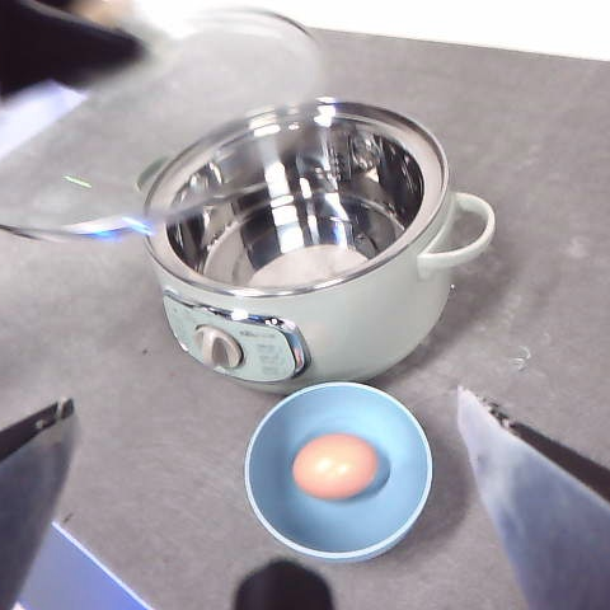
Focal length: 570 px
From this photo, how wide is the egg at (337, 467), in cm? Close to 5.8 centimetres.
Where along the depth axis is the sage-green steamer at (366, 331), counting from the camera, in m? It's about 0.398 metres away.
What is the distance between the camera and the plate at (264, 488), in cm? Looks like 38.7 centimetres.
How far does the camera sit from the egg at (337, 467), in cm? Maybe 38.3 centimetres.
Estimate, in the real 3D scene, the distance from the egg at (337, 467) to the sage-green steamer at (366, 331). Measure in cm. 9.4 centimetres or so.
